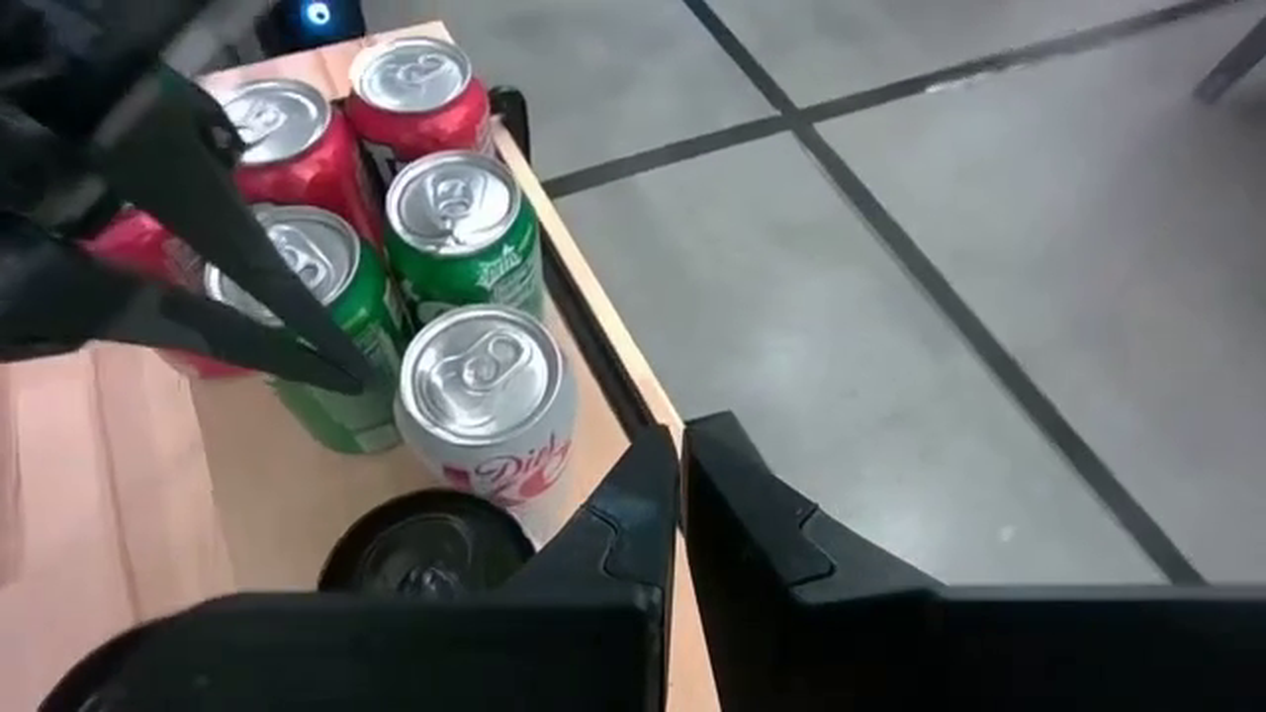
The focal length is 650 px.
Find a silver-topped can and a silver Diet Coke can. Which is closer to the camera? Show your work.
Silver-topped can: pixel (463, 234), depth ≈ 24.7 cm
Silver Diet Coke can: pixel (485, 398), depth ≈ 21.6 cm
Comparison: 21.6 < 24.7
Answer: silver Diet Coke can
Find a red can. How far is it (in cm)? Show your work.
Position in the image: (420, 95)
Endpoints: (353, 124), (481, 84)
Size in the image = √((481 - 353)² + (124 - 84)²) = 134 px
True size ≈ 6.1 cm
Depth = focal length × true size / size in the image = 650 × 6.1 / 134 = 29.6 cm
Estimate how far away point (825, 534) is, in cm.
6.9
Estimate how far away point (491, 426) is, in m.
0.21
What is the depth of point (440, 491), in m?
0.17
